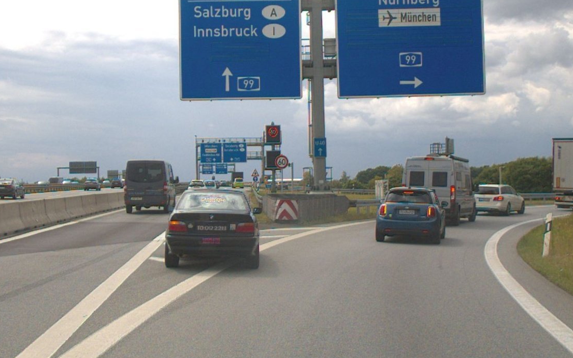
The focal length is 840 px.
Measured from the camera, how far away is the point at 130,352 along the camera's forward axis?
7.37 metres

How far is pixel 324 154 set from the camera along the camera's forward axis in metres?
40.2

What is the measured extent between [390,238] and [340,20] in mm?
18158

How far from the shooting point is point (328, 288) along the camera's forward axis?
12179 millimetres

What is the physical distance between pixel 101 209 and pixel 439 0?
1850 cm

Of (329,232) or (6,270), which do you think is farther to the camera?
(329,232)

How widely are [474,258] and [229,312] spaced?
31.4 ft

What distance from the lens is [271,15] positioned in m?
39.5

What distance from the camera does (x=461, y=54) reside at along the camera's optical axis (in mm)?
40367

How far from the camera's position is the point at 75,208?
32679 mm

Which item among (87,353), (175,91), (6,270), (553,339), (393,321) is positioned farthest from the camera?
(175,91)

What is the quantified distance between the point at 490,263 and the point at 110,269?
7714mm

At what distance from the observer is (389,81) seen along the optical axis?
131 ft

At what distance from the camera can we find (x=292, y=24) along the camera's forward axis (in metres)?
39.6

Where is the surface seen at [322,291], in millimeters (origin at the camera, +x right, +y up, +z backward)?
(501, -1502, -11789)

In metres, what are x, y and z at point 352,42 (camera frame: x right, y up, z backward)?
(3.09, 6.15, -39.90)

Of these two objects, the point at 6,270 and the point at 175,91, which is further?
the point at 175,91

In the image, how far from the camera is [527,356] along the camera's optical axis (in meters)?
7.77

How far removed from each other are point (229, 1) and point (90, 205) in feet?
36.9

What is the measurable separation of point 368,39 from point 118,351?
3391 cm

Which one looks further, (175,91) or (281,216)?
(175,91)

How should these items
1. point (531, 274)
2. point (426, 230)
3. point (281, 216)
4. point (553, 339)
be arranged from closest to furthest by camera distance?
point (553, 339) → point (531, 274) → point (426, 230) → point (281, 216)

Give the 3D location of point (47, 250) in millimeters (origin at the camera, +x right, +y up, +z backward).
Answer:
(-5101, -1459, -17525)
